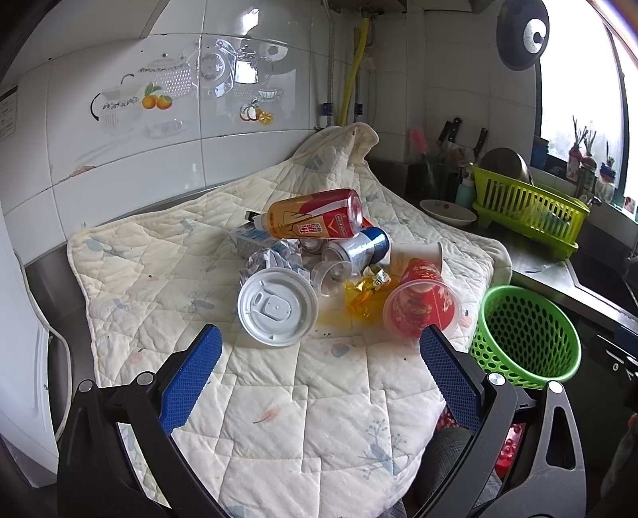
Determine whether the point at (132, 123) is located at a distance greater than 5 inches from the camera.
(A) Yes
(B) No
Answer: A
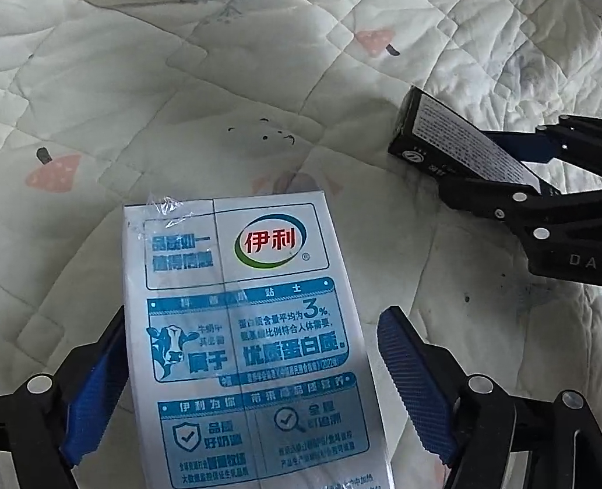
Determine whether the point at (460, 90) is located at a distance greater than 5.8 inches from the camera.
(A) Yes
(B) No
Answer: A
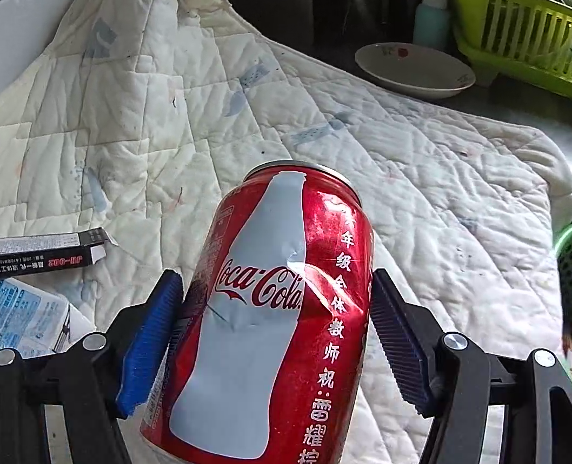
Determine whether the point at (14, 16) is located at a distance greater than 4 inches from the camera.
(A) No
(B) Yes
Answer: B
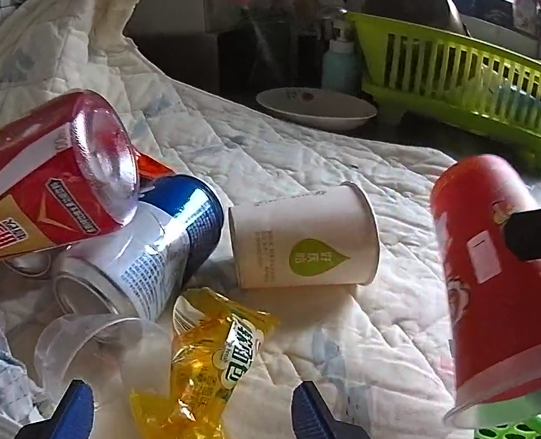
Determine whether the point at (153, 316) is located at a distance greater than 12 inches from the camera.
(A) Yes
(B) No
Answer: B
